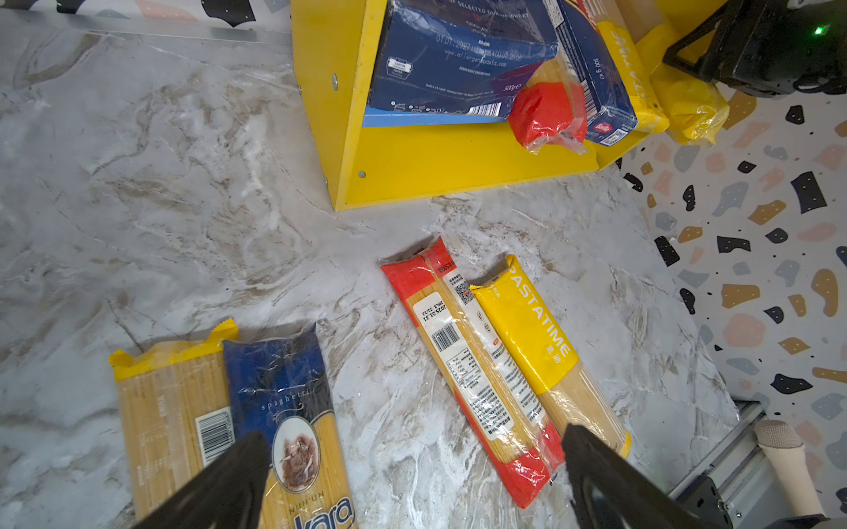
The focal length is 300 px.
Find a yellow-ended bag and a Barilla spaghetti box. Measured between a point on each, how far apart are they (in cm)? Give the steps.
Yellow-ended bag: at (563, 384), depth ≈ 36.9 cm
Barilla spaghetti box: at (463, 52), depth ≈ 20.2 cm
Difference in the image plane ≈ 30.5 cm
Depth difference = 36.9 - 20.2 = 16.7 cm
Straight-line distance = √(difference in the image plane² + depth difference²) = √(30.5² + 16.7²) = 34.8 cm
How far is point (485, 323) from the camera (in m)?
0.35
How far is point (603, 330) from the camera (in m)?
0.45
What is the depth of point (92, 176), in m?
0.28
